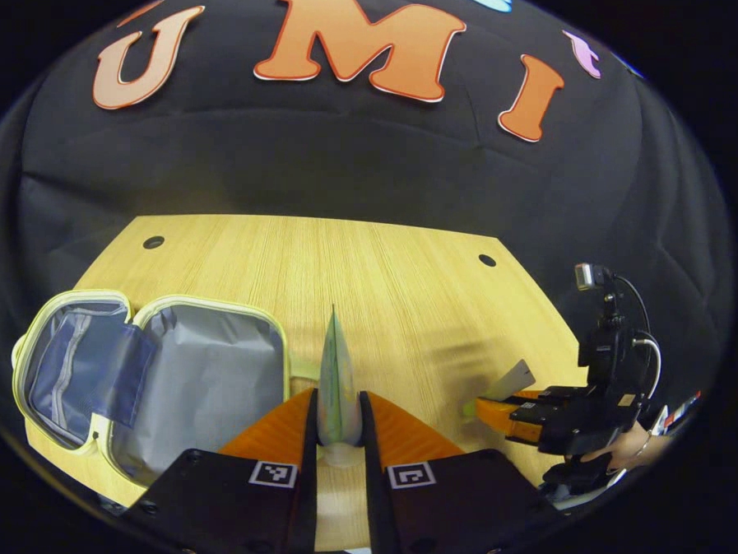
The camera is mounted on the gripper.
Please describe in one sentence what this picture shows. A gripper with orange fingers holds a pointed, greenish item above a pale wooden table, with a grey-lined case on the left, another gripper on the right, and a black cloth bearing large orange letters behind.
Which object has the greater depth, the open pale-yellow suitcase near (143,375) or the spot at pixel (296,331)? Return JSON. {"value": "spot at pixel (296,331)"}
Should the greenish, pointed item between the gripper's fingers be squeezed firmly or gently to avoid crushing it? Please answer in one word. Gently
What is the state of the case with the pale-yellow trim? Open and lying flat
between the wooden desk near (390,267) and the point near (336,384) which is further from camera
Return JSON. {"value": "wooden desk"}
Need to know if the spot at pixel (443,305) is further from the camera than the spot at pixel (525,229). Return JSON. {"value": false}
